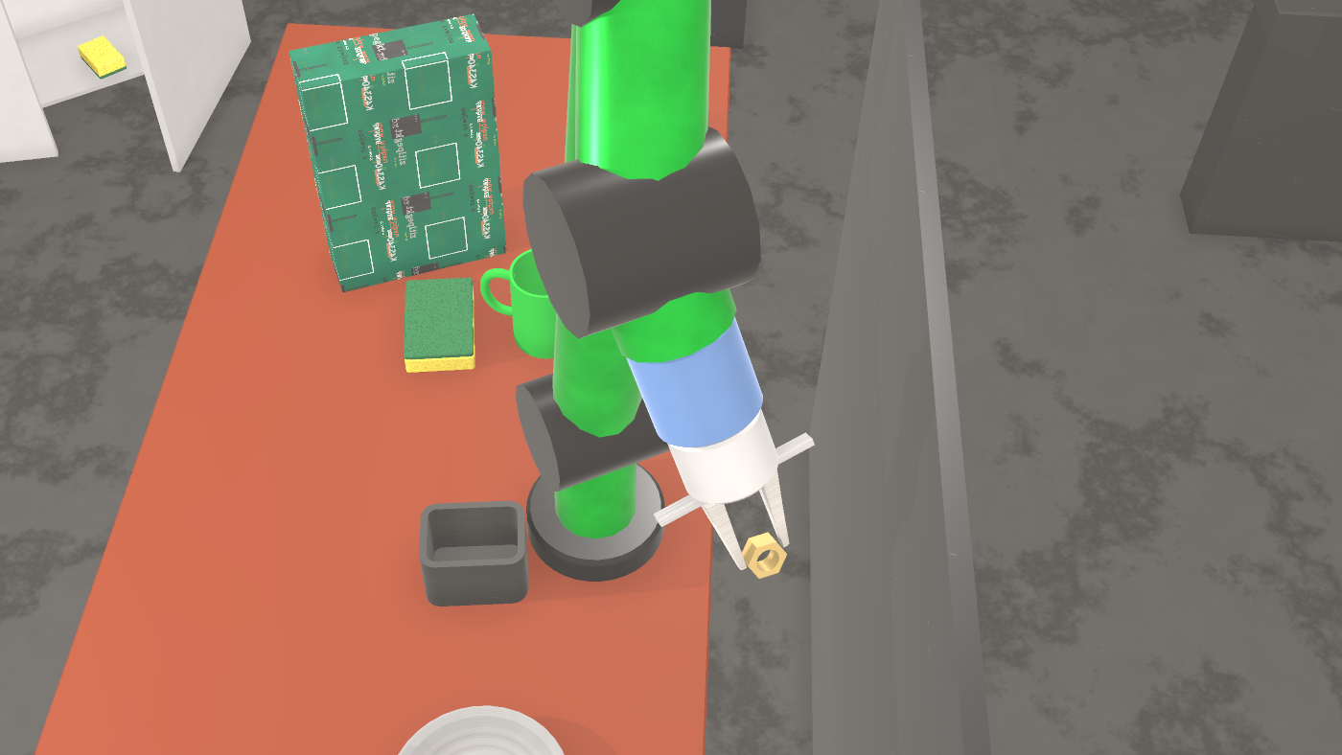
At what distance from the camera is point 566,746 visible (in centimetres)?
132.0

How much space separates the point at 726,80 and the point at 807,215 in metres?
1.055

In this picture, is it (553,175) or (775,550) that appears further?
(775,550)

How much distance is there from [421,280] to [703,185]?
826 millimetres

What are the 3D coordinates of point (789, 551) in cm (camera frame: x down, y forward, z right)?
(28.1, 244.4, 19.1)

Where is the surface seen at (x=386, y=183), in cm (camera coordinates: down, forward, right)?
(-20.1, 156.7, -29.4)

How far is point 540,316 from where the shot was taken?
5.107 feet

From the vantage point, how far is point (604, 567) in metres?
1.409

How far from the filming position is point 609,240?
0.844m

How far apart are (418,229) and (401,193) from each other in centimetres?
5.9

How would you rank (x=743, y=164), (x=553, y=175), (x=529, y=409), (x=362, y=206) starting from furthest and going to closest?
(x=743, y=164) > (x=362, y=206) > (x=529, y=409) > (x=553, y=175)

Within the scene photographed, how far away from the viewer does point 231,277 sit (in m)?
1.670

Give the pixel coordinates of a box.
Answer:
(404,149)

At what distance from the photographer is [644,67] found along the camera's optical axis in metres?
0.846

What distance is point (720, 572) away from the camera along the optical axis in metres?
2.414

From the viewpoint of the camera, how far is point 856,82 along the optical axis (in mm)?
3216

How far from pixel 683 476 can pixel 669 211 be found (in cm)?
20.2

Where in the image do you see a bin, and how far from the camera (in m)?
[474, 540], 1.441 m
